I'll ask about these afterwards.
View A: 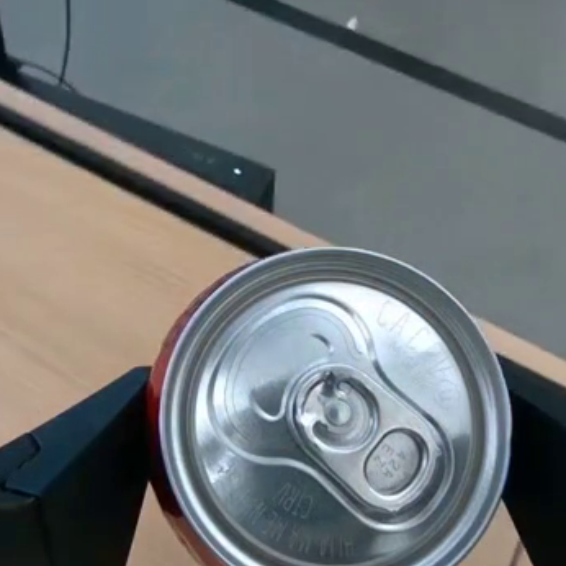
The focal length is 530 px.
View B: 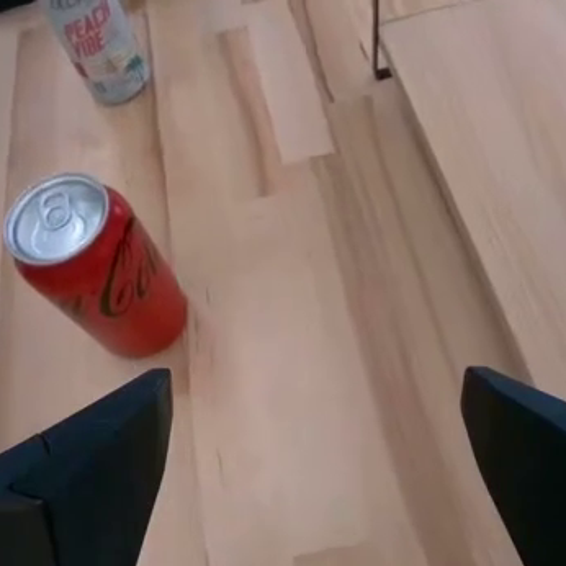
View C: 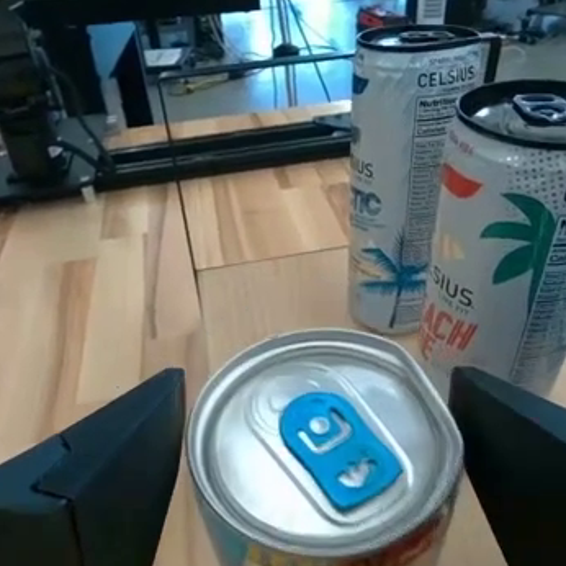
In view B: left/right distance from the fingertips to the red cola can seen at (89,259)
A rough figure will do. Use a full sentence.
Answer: With respect to the gripper tips, the lateral displacement of the red cola can seen at (89,259) is 10 cm to the left.
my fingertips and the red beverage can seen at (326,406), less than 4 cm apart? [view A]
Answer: yes
